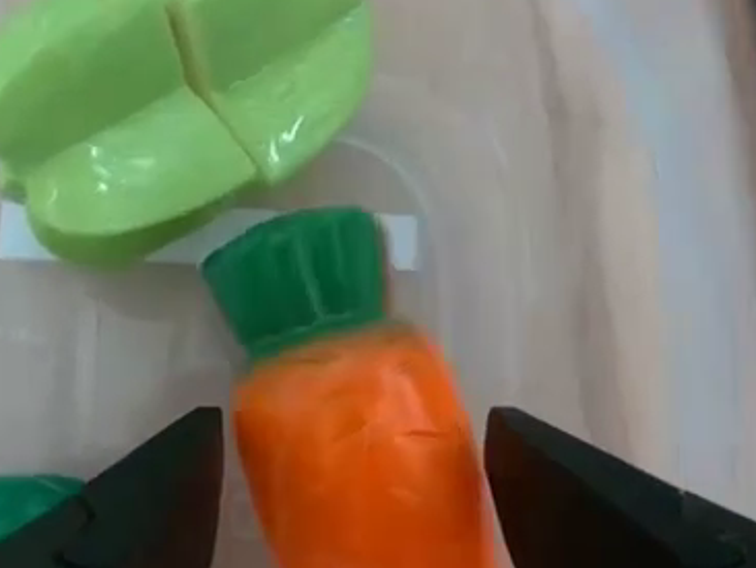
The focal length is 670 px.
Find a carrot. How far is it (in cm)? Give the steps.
Position in the image: (352, 424)
Edges: (251, 487), (469, 433)
Span in the image = √((469 − 251)² + (487 − 433)²) = 225 px
True span ≈ 3.4 cm
Distance = focal length × true span / span in the image = 670 × 3.4 / 225 = 10.1 cm
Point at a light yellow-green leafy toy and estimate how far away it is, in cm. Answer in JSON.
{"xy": [164, 85], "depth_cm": 10.0}
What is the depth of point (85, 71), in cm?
9.8
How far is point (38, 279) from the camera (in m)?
0.136
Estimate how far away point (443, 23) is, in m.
0.160
